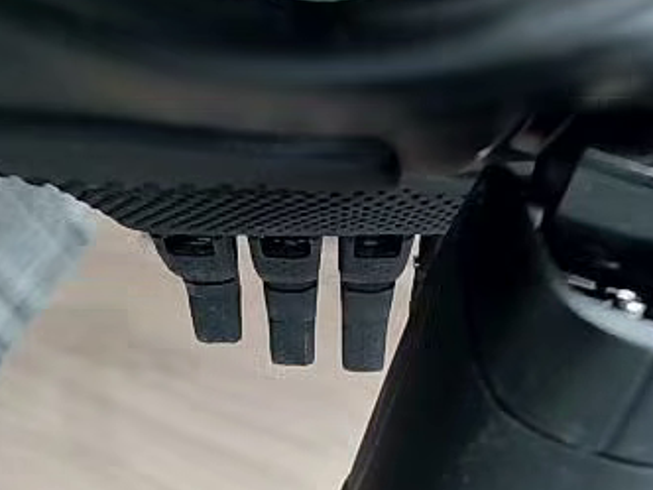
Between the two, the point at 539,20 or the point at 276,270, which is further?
the point at 276,270

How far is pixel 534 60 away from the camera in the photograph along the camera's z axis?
53 mm

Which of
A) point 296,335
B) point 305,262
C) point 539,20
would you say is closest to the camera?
point 539,20

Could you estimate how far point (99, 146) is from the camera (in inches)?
2.63

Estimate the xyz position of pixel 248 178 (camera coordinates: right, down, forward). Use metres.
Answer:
(-0.009, -0.008, 0.072)

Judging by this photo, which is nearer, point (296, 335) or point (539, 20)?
point (539, 20)

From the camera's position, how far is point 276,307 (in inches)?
7.16

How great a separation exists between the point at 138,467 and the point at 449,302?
50.1 cm

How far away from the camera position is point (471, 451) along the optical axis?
60mm

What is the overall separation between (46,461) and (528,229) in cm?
61.1

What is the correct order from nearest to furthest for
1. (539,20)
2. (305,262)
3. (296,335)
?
(539,20) → (305,262) → (296,335)

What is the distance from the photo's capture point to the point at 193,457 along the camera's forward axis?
47.4 centimetres

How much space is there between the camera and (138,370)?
0.580 metres

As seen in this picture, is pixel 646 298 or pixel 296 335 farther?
pixel 296 335

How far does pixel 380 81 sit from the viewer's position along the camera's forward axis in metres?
0.056

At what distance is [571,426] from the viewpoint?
0.055m

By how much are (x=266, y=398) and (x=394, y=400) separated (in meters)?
0.430

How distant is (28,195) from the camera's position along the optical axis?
676 millimetres

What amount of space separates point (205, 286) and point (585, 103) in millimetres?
125

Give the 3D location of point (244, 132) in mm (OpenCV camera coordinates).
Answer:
(-8, -11, 64)

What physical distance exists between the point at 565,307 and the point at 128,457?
1.731 ft

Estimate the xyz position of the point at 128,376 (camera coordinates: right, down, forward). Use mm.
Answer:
(-195, 131, 582)
